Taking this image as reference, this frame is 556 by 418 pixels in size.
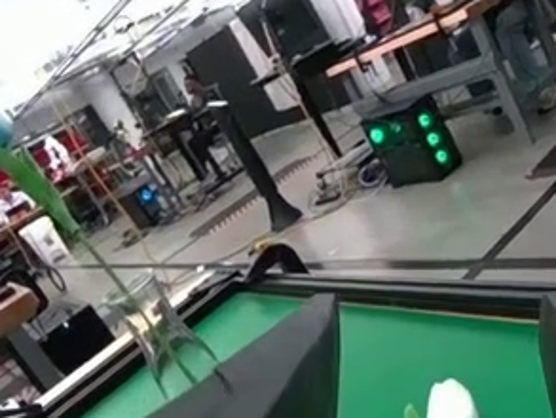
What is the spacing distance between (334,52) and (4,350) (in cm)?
316.4

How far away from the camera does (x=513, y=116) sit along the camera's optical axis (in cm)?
345.0

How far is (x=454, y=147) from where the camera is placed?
378.0 centimetres

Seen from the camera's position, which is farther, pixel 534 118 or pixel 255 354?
pixel 534 118

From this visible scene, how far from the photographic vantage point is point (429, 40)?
11.842 feet

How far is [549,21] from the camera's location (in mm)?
3741

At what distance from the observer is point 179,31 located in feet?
18.115

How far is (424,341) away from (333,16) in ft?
15.456

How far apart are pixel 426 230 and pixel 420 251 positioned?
0.844 ft

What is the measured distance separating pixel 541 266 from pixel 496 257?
0.276m

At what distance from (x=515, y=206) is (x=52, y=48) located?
408.5 centimetres

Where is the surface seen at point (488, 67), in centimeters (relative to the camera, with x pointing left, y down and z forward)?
(-122.2, -82.2, 342.9)

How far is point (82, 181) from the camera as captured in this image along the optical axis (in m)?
5.542

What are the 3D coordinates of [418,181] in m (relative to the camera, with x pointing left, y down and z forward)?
(-0.925, -0.182, 3.933)

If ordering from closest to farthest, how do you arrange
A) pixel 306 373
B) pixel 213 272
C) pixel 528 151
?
pixel 306 373
pixel 213 272
pixel 528 151

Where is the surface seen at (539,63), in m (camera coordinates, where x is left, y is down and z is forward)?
(-1.684, -0.939, 3.754)

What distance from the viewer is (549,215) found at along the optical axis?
8.275ft

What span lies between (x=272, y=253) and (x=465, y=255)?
198.1cm

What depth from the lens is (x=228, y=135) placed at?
14.788ft

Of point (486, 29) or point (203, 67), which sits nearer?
point (486, 29)

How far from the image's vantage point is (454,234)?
2.899 meters

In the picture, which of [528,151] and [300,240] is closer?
[528,151]

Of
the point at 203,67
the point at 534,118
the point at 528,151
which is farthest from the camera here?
the point at 203,67
